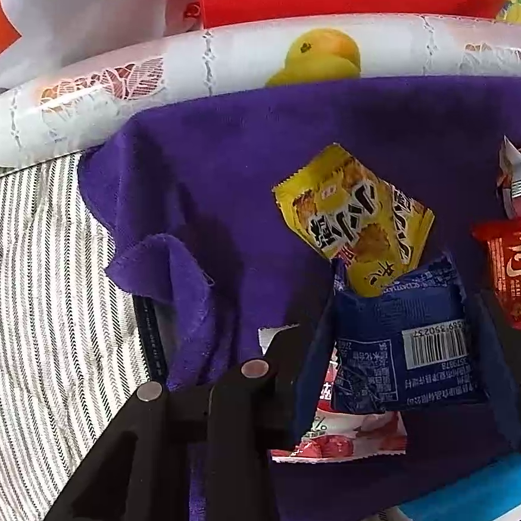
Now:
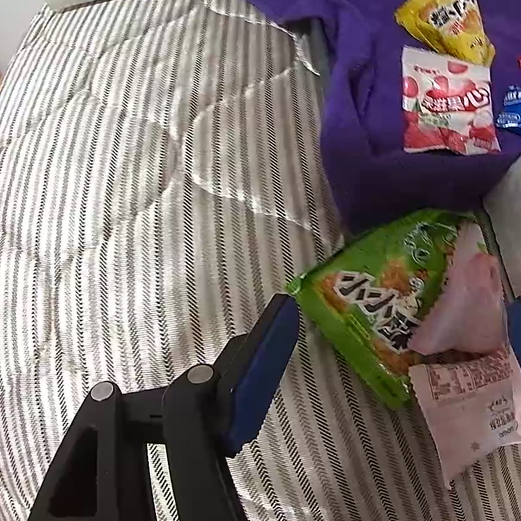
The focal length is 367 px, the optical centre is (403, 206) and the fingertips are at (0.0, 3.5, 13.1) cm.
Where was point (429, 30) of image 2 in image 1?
[312, 242]
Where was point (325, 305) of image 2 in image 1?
out of view
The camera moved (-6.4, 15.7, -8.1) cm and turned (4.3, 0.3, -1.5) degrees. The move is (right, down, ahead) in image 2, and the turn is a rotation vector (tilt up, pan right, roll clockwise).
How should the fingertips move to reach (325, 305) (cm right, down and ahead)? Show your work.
In image 1: out of view, so can't triangulate
Depth by eye: about 15.1 cm
Right of the camera: about -3.3 cm
Down from the camera: about 4.3 cm
From the fingertips = (right, down, depth) - fingertips = (-3.3, 4.3, 15.1) - (0.0, 3.5, 13.1) = (-3.3, 0.8, 2.0) cm
Between the fingers? no
